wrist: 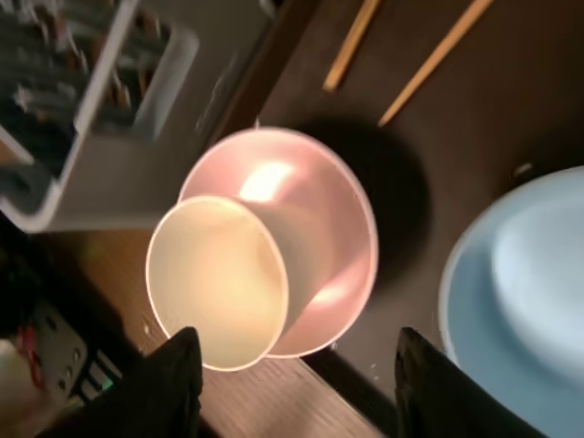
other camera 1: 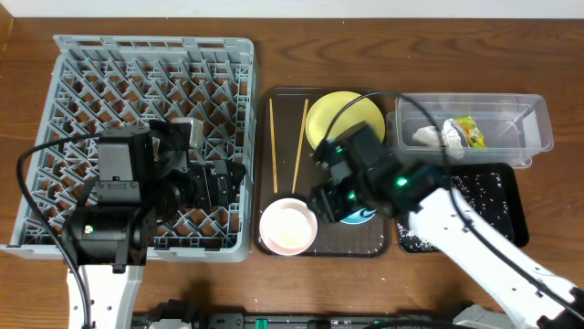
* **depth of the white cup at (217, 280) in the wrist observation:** 190mm.
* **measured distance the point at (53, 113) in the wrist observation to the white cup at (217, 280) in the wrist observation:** 145mm.
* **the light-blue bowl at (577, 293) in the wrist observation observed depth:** 188mm.
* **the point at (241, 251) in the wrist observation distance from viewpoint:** 193mm.
